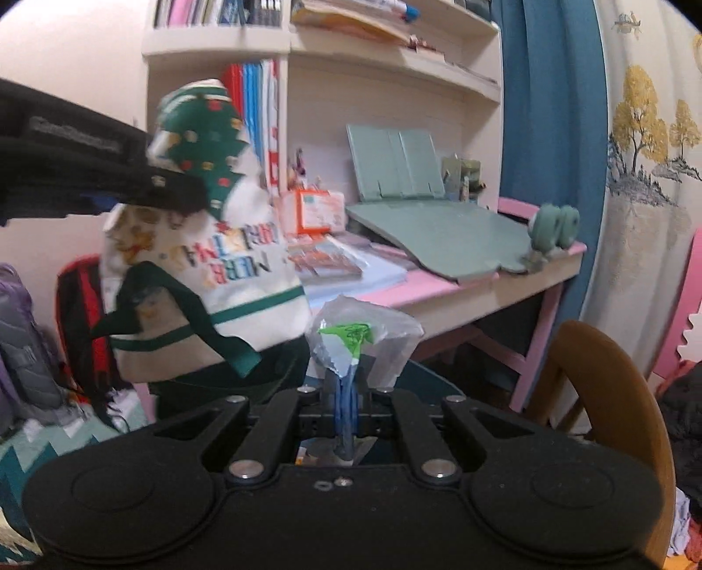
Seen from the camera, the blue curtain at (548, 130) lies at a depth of 829 mm.
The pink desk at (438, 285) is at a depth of 485 mm.
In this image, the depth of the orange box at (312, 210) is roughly 649 mm.
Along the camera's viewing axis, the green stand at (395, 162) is 859 mm out.
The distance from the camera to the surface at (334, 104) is 824 mm.
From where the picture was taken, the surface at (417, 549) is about 37 mm away.
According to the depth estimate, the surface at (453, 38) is 903 mm from the camera.
